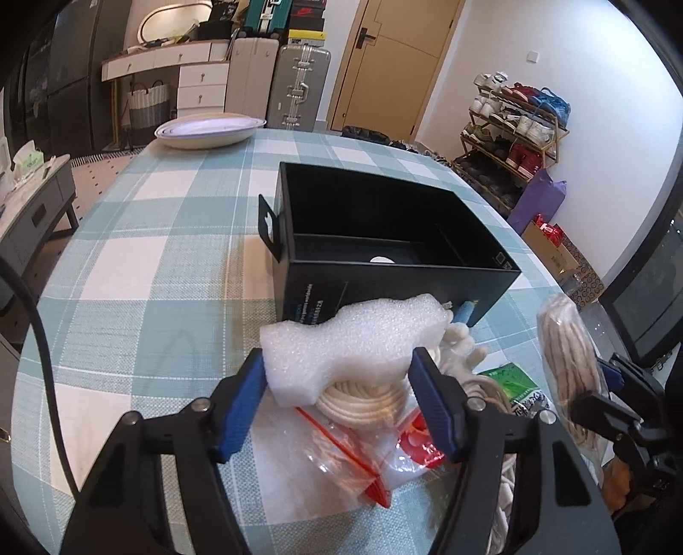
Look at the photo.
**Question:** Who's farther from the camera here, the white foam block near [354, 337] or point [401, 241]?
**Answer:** Point [401, 241] is the more distant one.

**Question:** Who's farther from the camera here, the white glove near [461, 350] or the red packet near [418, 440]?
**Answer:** The white glove is the more distant one.

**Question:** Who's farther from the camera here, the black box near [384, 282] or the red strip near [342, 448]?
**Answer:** The black box is the more distant one.

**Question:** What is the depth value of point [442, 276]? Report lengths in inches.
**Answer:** Depth: 6 in.

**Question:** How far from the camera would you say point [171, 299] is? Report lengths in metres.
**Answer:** Somewhere near 0.16 m.

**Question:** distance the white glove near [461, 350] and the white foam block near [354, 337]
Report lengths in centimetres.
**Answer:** About 9 cm.

